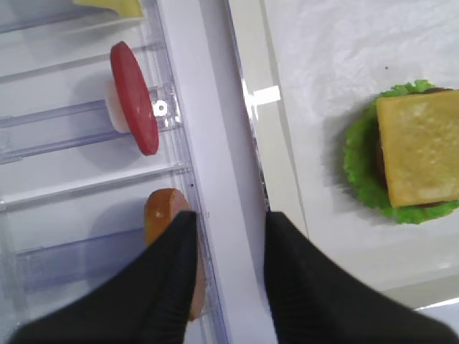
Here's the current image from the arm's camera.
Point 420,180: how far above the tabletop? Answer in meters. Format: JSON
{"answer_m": 0.046}
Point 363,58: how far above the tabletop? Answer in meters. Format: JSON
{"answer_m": 0.000}
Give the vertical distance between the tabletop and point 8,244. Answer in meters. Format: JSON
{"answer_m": 0.000}
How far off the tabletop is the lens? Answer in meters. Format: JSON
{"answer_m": 0.311}
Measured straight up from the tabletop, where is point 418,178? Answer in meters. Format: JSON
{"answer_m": 0.046}
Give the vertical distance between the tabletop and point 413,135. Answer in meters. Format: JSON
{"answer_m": 0.045}
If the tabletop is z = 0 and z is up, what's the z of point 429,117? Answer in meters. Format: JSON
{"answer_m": 0.045}
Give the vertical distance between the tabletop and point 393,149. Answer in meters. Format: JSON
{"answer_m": 0.045}
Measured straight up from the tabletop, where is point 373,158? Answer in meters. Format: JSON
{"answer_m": 0.021}
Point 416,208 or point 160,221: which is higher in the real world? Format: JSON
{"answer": "point 160,221"}
